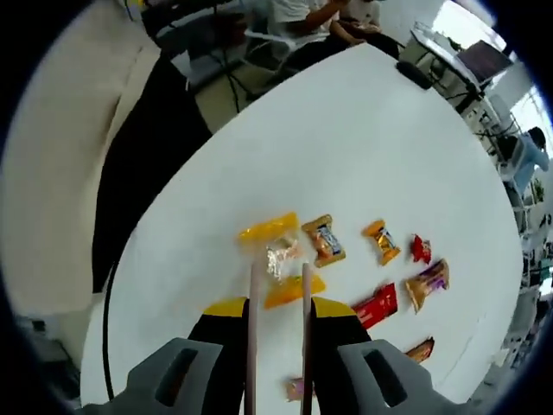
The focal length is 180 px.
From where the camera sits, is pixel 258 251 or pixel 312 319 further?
pixel 258 251

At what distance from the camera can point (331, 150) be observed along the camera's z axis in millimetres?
186

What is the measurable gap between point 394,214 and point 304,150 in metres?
0.121

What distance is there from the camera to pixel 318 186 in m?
0.175

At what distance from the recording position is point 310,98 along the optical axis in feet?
0.675

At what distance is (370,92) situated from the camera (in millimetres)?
222

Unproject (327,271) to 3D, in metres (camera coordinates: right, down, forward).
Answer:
(0.043, 0.052, 0.157)

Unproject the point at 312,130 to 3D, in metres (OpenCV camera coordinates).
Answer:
(0.037, -0.094, 0.191)

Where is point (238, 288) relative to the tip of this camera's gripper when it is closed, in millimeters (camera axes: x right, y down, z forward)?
(-48, 10, 21)

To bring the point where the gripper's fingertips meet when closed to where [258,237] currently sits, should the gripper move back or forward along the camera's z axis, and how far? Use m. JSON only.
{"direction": "forward", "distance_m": 0.031}

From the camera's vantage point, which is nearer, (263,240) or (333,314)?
(333,314)

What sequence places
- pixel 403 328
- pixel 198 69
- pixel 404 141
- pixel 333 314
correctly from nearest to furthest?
pixel 333 314 < pixel 403 328 < pixel 404 141 < pixel 198 69

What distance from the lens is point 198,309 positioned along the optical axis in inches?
5.58

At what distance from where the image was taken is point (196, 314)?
14.0cm

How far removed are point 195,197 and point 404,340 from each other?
0.946ft

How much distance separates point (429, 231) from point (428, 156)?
0.385 ft

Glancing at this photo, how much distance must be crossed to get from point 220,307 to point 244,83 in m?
1.319

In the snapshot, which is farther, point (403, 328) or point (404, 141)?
point (404, 141)

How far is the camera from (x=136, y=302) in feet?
0.445

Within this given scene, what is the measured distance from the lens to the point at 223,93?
99.9cm

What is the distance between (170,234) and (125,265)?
75 millimetres

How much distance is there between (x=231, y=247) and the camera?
0.516 feet

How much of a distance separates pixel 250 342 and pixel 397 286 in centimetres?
16.6

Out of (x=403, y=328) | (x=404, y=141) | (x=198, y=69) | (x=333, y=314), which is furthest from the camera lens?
(x=198, y=69)

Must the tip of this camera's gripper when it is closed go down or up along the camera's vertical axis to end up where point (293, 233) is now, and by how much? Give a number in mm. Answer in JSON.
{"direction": "up", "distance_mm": 38}

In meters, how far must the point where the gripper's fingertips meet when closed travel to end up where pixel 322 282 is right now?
0.031

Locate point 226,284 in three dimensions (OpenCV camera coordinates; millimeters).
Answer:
(-47, 62, 149)
